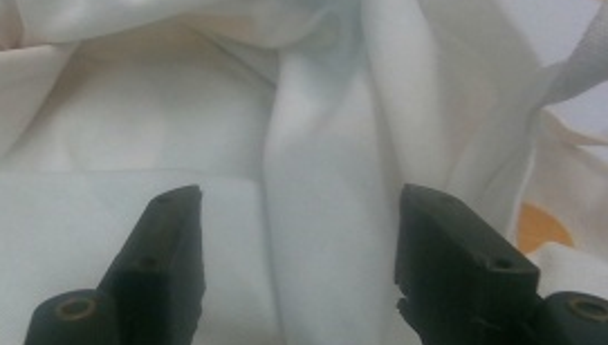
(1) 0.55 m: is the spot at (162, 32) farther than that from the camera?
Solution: no
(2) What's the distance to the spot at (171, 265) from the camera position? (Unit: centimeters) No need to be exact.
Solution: 7 cm
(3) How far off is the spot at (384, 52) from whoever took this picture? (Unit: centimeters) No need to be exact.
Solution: 18 cm
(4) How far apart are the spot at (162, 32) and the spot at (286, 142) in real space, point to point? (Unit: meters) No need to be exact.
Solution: 0.13 m
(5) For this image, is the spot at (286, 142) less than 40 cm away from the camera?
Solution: yes
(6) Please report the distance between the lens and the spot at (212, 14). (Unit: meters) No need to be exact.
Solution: 0.22 m
